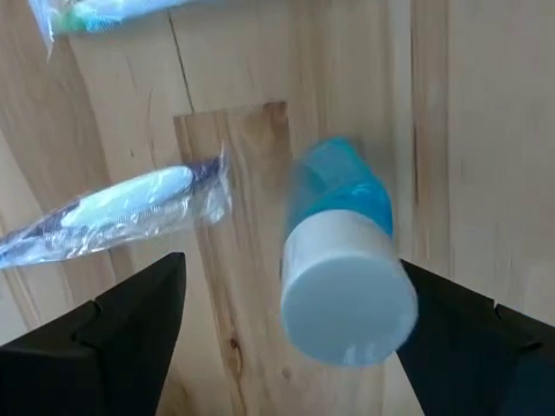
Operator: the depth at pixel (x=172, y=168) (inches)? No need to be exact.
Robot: About 6 inches.
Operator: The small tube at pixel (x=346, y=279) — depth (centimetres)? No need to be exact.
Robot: About 6 centimetres.
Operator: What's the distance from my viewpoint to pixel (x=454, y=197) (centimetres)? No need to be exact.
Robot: About 16 centimetres.
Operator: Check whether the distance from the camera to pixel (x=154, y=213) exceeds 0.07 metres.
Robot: Yes.
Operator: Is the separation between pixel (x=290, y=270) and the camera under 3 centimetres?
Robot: No.
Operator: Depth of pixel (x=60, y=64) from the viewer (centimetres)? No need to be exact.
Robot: About 14 centimetres.
